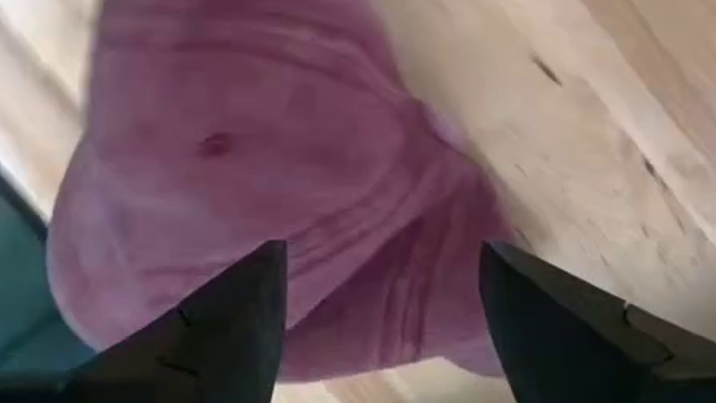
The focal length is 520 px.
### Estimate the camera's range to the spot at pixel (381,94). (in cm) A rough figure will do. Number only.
16

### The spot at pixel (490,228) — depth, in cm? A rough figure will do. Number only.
16

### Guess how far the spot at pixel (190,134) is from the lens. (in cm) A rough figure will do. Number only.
17

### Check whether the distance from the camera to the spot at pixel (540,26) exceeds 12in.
no

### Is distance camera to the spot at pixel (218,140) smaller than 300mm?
yes

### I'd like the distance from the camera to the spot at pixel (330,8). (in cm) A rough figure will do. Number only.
15

